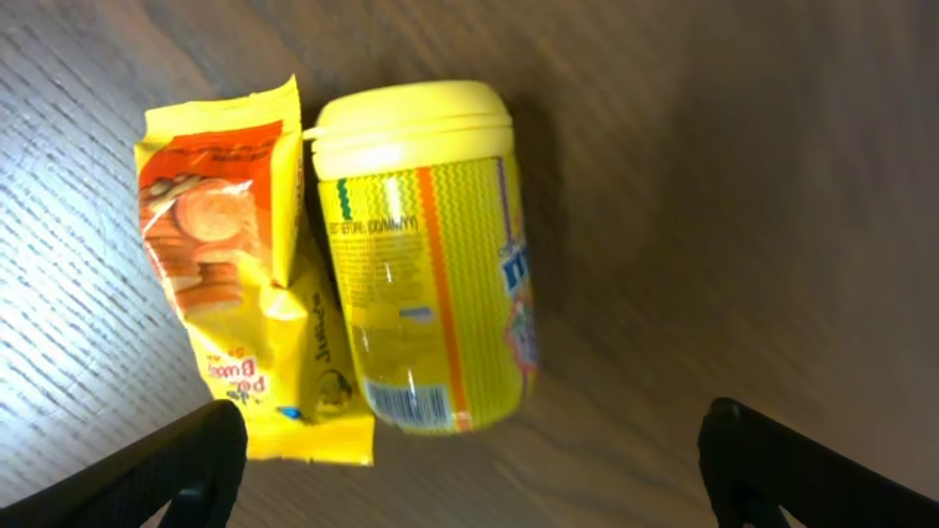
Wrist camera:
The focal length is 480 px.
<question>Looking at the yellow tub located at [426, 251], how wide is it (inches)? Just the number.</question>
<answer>2.1</answer>
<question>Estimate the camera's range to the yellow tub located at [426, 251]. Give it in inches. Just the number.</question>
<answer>4.7</answer>
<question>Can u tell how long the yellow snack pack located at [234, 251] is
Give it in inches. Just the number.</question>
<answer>4.3</answer>
